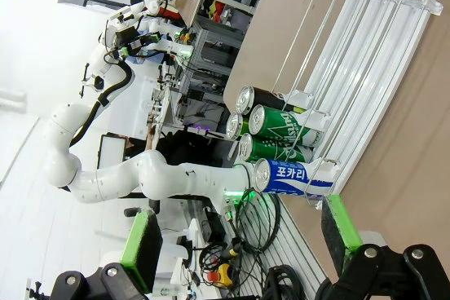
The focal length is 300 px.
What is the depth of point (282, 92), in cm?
72.4
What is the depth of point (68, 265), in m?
2.191
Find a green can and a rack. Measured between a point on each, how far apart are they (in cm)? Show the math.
Green can: at (271, 124), depth ≈ 48.5 cm
Rack: at (367, 51), depth ≈ 48.3 cm
Offset in the image plane ≈ 21.0 cm
Depth offset = 48.5 - 48.3 = 0.2 cm
Distance = √(offset in the image plane² + depth offset²) = √(21.0² + 0.2²) = 21.0 cm
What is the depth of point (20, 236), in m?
2.026
